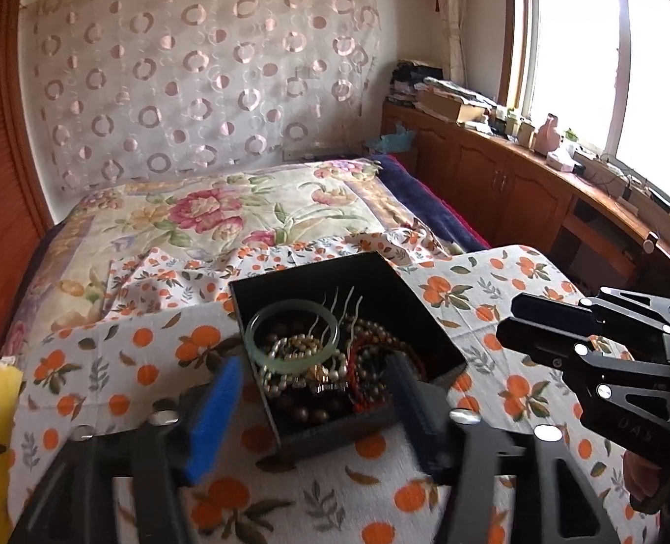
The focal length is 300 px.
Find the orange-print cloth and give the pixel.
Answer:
(324, 503)

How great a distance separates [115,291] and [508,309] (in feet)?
2.675

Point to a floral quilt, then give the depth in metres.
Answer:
(217, 213), 0.945 metres

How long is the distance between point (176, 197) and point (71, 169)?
1.199 meters

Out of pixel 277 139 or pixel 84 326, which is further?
pixel 277 139

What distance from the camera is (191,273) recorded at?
2.100ft

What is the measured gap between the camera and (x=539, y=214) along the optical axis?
113.1 centimetres

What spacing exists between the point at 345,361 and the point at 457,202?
64.76 inches

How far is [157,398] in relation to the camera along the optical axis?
7.51 inches

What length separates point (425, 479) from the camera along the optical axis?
165 millimetres

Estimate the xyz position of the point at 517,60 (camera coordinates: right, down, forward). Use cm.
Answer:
(116.6, -132.4, 127.6)

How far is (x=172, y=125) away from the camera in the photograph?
1529 millimetres

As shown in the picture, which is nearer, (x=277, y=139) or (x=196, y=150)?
(x=196, y=150)

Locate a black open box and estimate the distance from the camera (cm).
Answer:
[412, 302], 22.1 cm

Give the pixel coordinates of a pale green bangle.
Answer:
(266, 321)

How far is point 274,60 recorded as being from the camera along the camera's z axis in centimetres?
153.2

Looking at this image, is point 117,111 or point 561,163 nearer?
point 561,163

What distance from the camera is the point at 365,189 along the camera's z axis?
115.6 cm

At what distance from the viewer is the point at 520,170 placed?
1162 mm

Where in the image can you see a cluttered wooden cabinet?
(511, 164)

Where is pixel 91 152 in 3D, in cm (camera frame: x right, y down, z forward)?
(-153.4, -79.2, 135.0)

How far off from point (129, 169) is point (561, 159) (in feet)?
7.991
